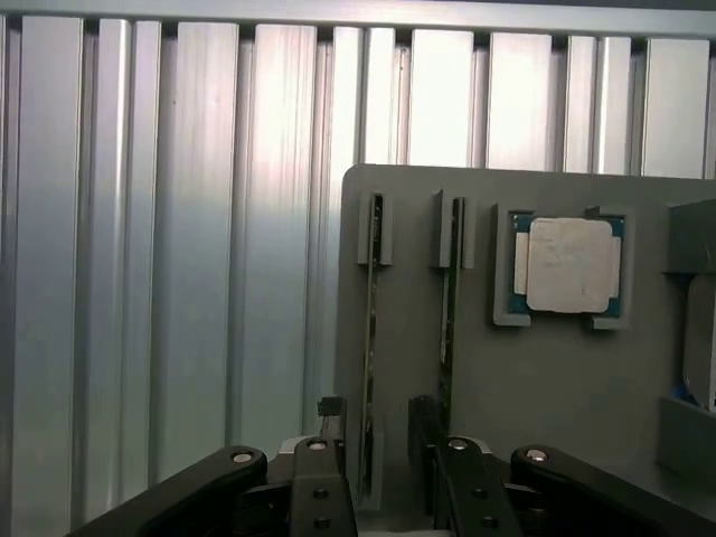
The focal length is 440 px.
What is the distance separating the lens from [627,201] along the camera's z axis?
21.5 cm

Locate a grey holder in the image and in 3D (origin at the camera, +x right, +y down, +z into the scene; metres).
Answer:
[503, 370], at (0.072, 0.047, 0.215)

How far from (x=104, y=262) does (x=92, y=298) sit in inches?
0.78

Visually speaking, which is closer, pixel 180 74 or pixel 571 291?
pixel 571 291

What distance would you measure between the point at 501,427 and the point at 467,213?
107mm

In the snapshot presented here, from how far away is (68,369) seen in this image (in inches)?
8.91

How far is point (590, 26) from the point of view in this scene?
21.9 cm

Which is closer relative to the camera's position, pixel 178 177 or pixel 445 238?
pixel 445 238

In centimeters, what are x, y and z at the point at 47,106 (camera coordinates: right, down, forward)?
(-15.9, -8.6, 22.4)

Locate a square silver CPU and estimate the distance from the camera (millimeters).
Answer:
[570,265], 202 millimeters

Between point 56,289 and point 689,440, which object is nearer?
point 689,440

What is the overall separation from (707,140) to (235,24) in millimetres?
247

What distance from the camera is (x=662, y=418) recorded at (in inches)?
8.34

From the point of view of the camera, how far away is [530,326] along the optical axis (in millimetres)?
214

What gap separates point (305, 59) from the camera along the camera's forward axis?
0.729 feet

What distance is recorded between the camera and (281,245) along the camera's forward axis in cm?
22.4

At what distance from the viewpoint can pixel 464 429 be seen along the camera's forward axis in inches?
8.45

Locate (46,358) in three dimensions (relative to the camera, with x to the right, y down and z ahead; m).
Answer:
(-0.161, 0.044, 0.226)

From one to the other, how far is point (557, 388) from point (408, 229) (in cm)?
10.7
